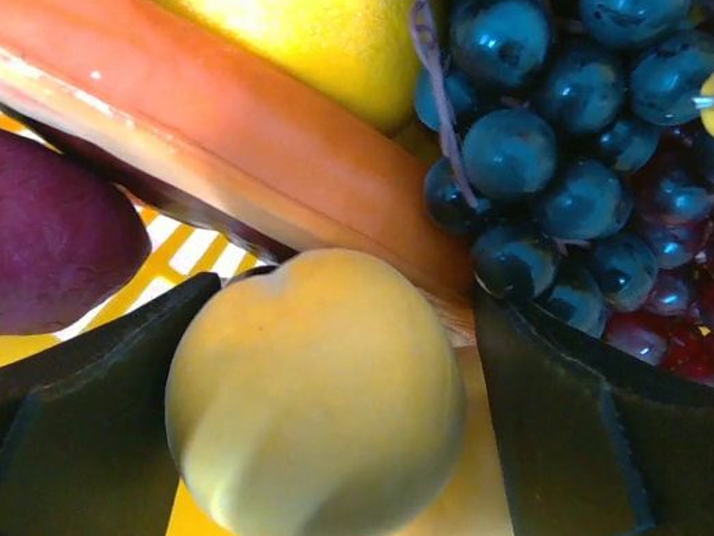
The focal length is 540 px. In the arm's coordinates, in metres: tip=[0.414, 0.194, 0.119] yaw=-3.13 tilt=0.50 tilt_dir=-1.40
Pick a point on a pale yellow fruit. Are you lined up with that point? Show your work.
Pale yellow fruit: at (317, 400)
Going straight down, the gripper lands at: (345, 287)
Gap right in the image ≈ 0.003 m
Gap up in the image ≈ 0.012 m (measured in the arm's xy plane; from this camera angle, the point appears below the landing spot)
Image right, in the arm's axes = (cos(yaw), sin(yaw)) = (cos(-3.13), sin(-3.13)) = (-1.000, -0.012)
Image up, in the arm's axes = (-sin(yaw), cos(yaw)) = (0.012, -1.000)
Move = gap right * image right + gap up * image up = 0.003 * (-1.000, -0.012) + 0.012 * (0.012, -1.000) = (-0.003, -0.012) m
Goal = tip + move = (0.414, 0.194) + (-0.003, -0.012) = (0.411, 0.182) m
Distance to move = sqrt((-0.003)^2 + (-0.012)^2) = 0.012 m
Lined up (within 0.02 m)? 0.012 < 0.02, so yes
